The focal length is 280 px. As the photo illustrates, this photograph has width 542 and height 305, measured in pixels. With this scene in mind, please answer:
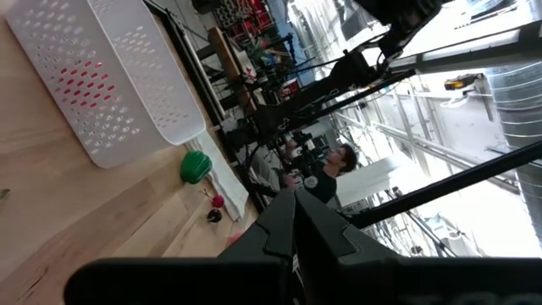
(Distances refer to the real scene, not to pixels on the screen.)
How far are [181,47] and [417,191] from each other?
2.396 ft

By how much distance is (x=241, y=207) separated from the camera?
617 millimetres

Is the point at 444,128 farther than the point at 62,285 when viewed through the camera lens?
Yes

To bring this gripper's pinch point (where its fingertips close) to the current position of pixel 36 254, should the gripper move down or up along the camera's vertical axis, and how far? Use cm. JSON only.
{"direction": "down", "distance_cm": 5.1}

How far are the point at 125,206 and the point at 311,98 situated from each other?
52.9 centimetres

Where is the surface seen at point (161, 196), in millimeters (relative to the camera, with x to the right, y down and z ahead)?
(-149, 56, 365)

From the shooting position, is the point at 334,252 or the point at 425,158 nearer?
the point at 334,252

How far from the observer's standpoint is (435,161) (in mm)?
4061

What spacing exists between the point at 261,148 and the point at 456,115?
3.629 metres

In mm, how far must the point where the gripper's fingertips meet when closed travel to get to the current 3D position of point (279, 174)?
686

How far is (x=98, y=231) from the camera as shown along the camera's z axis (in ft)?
0.813

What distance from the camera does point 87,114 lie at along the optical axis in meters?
0.256

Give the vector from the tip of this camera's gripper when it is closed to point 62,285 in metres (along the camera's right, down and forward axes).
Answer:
(-0.164, 0.077, 0.089)

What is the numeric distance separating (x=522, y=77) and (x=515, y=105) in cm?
25.5

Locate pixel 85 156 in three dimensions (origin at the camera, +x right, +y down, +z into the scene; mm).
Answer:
(-185, 1, 268)

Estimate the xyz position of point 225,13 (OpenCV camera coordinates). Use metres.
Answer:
(-0.784, -2.359, 4.543)

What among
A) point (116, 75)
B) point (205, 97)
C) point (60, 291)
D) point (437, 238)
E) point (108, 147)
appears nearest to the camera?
point (60, 291)

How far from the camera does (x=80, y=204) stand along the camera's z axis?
0.242 meters

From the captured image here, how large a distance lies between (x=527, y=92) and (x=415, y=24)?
240.0 cm

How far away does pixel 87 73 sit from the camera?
0.245 metres

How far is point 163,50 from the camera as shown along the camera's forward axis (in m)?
0.372

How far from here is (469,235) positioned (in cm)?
380.6

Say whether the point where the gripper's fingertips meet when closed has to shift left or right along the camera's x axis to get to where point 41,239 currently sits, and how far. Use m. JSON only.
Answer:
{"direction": "left", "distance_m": 0.179}

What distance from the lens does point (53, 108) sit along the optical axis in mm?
257

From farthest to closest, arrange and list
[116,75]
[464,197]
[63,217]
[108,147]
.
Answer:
[464,197] > [108,147] > [116,75] > [63,217]

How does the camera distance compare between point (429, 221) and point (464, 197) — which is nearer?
point (464, 197)

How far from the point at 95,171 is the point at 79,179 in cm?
2.3
